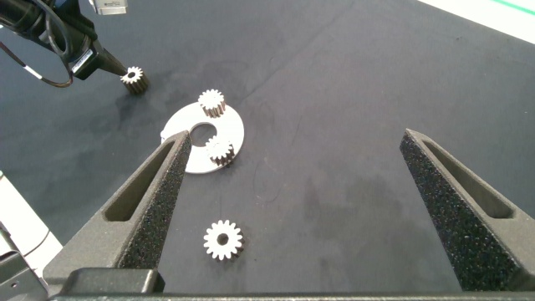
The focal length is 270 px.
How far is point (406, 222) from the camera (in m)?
0.378
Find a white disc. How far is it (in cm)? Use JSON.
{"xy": [190, 117], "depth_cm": 47.6}
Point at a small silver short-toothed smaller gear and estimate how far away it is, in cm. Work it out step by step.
Position in the image: (211, 99)
Edges: (206, 91), (220, 115)
Span in pixels = √((220 - 206)² + (115 - 91)²) = 28 px
Actual span ≈ 4.7 cm
Distance from the camera = focal length · actual span / span in pixels = 270 · 4.7 / 28 = 45.3 cm
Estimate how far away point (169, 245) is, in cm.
38.1
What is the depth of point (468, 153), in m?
0.421
